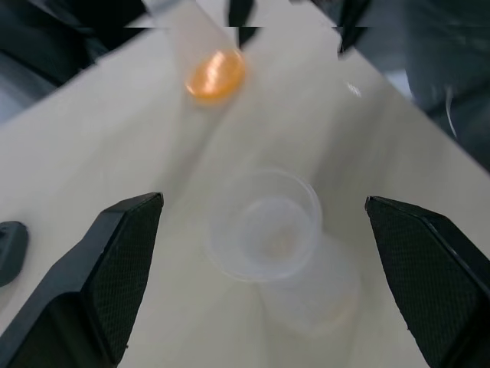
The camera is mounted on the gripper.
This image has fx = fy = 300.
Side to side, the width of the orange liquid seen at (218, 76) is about 0.10 meters.
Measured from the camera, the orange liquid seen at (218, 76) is 0.47 meters away.
